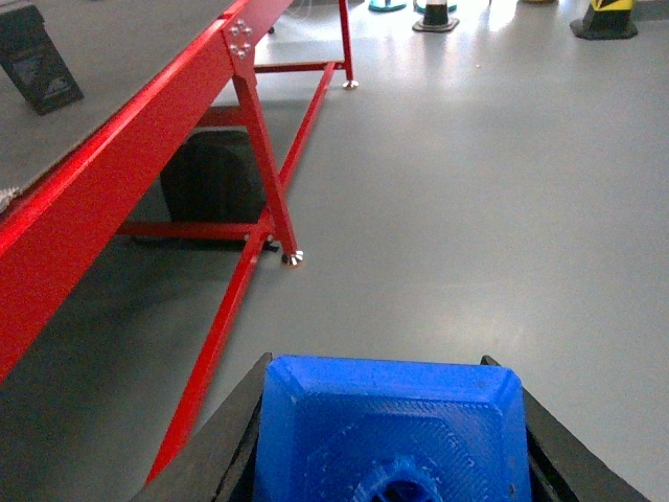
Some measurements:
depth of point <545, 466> 6.6 centimeters
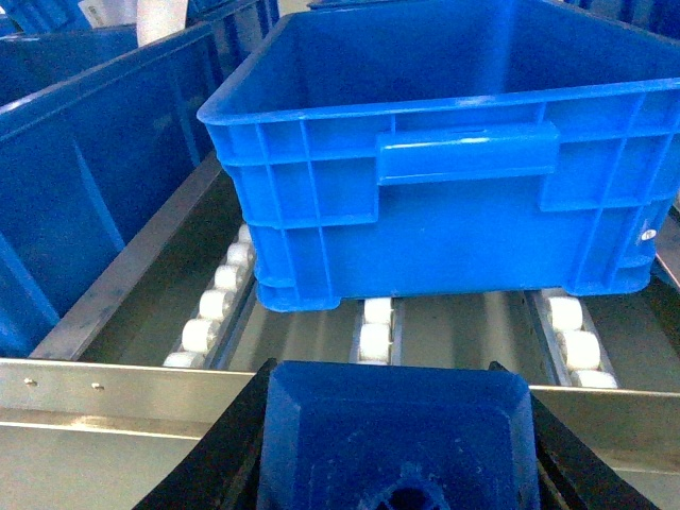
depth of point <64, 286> 34.9 centimeters
